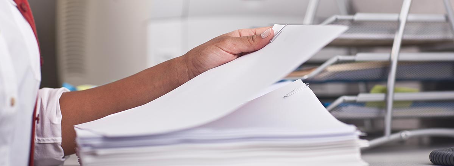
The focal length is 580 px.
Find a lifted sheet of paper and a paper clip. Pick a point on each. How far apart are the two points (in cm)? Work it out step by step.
Lifted sheet of paper: pixel (220, 86), depth ≈ 55.6 cm
Paper clip: pixel (295, 91), depth ≈ 61.8 cm
Gap in the image plane ≈ 7.9 cm
Depth gap = 61.8 - 55.6 = 6.2 cm
Distance = √(gap in the image plane² + depth gap²) = √(7.9² + 6.2²) = 10.0 cm
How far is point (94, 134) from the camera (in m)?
0.501
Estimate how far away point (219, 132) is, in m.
0.515
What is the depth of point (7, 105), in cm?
53.5
